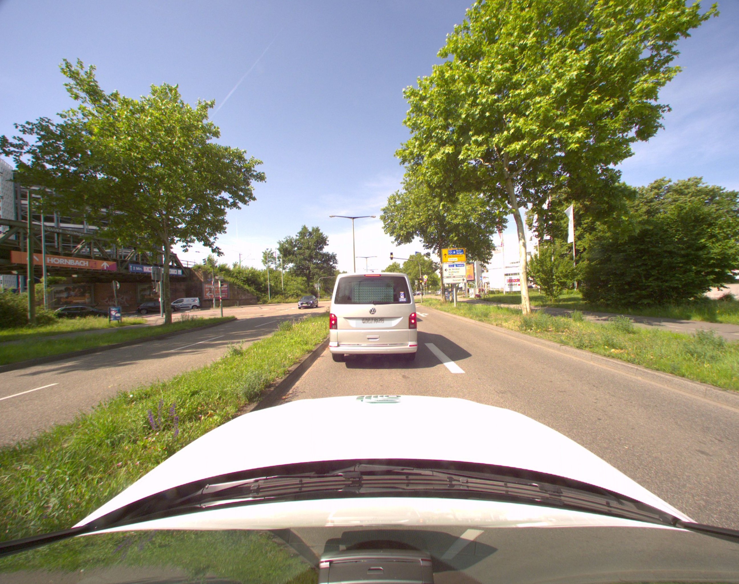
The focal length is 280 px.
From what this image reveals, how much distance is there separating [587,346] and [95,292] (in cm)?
5383

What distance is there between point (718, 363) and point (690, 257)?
12517 mm

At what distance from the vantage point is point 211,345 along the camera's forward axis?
920cm

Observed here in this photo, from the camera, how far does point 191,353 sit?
803cm

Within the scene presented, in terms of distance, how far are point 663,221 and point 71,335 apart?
2937cm

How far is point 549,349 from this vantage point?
707 cm

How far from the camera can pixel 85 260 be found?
2883 centimetres

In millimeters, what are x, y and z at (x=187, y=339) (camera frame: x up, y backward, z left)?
(-1975, -11224, 7593)

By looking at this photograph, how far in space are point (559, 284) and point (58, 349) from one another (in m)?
28.6

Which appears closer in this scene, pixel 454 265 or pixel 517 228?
pixel 517 228

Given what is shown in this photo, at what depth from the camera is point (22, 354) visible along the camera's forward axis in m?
7.83

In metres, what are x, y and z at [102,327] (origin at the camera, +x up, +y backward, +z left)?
(-2.19, -16.54, 16.26)

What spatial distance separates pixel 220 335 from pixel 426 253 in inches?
805

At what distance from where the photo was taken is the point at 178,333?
13175mm

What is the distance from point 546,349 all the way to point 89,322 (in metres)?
26.5

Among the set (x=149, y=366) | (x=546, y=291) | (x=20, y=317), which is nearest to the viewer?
(x=149, y=366)

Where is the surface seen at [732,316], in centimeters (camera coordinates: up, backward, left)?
(-92, -1008, -1302)

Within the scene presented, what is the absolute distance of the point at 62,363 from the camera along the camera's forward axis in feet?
25.6

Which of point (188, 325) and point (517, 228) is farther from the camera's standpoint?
point (188, 325)

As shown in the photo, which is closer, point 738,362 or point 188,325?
point 738,362

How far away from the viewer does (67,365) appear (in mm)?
7507

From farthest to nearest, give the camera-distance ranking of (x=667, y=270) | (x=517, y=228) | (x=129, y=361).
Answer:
(x=667, y=270)
(x=517, y=228)
(x=129, y=361)

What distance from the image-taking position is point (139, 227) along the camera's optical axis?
51.9 ft
